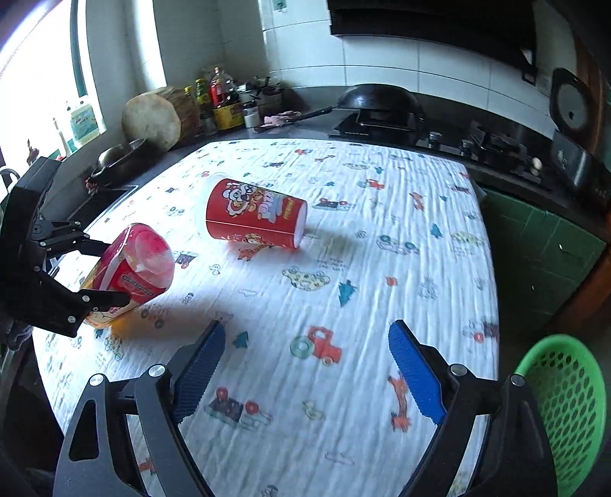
The spot at pixel (479, 153) has a depth from the camera of 0.520 metres.
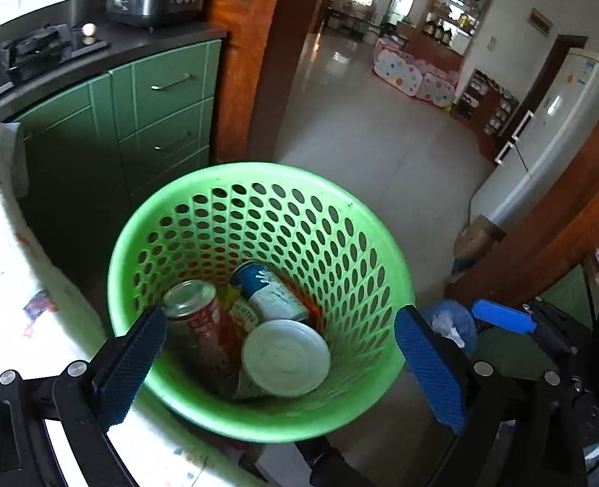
The spot at pixel (440, 145) has a depth from the camera of 2.426 metres.
